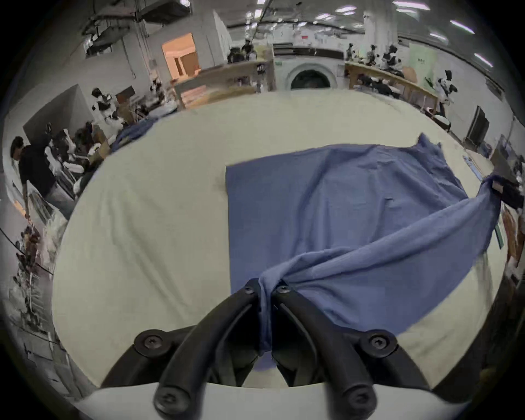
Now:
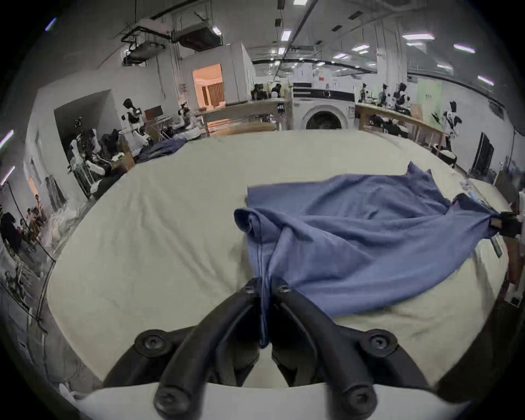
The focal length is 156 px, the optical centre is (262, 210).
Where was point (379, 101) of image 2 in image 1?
[367, 60]
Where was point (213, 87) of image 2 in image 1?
[186, 58]
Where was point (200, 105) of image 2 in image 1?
[174, 76]
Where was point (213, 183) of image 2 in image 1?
[188, 169]
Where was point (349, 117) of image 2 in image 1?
[338, 76]
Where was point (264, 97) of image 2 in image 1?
[241, 59]
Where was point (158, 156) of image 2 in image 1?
[128, 143]
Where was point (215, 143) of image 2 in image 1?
[190, 116]
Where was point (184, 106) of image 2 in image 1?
[155, 81]
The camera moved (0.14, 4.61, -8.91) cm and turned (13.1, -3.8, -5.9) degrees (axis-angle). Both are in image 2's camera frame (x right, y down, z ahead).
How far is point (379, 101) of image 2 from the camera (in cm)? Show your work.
Same point in image 1: (367, 60)
Lens distortion: too large to triangulate
Estimated depth ~ 324.2 cm
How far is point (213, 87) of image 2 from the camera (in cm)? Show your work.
Same point in image 1: (186, 58)
Lens distortion: too large to triangulate
Estimated depth ~ 450.9 cm
